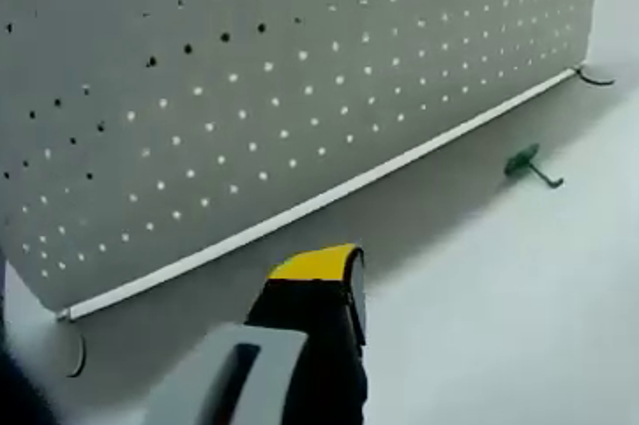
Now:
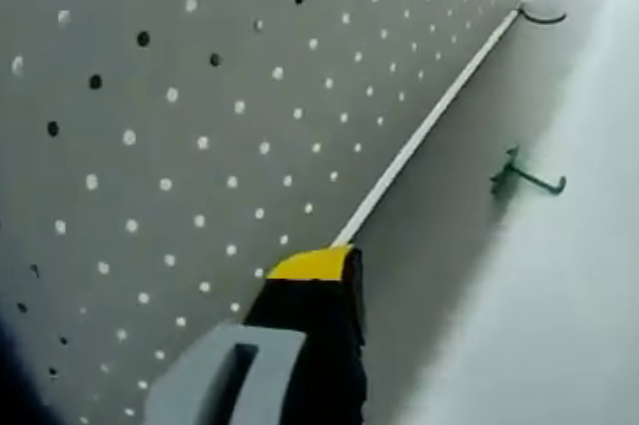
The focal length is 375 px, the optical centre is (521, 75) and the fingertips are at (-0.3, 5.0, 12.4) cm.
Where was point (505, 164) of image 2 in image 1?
[524, 156]
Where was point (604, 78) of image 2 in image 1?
[625, 128]
